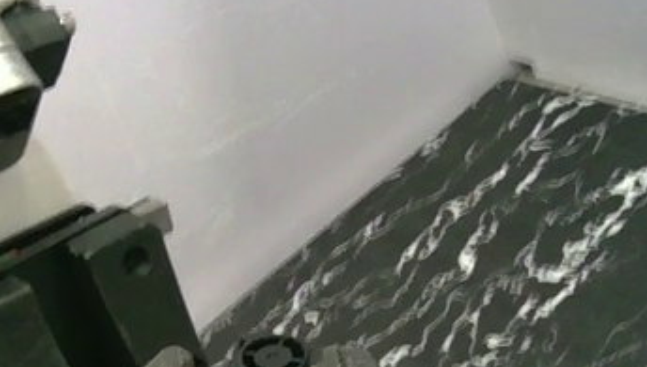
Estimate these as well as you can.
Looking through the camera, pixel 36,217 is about two hundred seven millimetres away.
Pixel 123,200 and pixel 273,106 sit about one hundred seventy-six millimetres from each other.
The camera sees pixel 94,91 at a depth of seven hundred twenty-six millimetres.
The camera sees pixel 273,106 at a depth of eight hundred twenty-four millimetres.
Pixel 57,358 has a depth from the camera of one hundred eighty-six millimetres.
